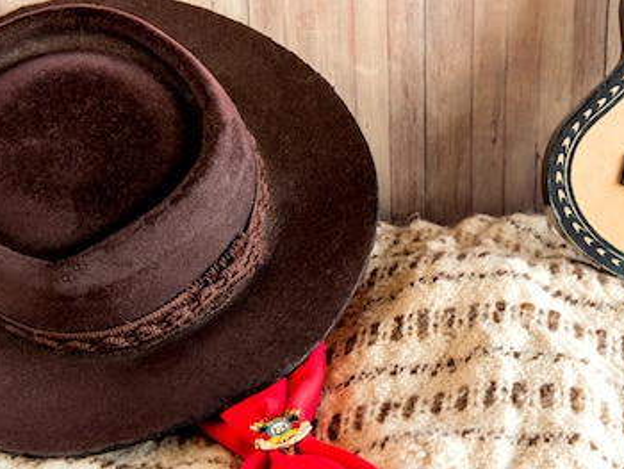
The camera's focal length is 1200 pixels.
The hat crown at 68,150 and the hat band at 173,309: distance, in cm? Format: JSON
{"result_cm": 11}
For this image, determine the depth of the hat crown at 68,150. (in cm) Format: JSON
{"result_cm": 70}
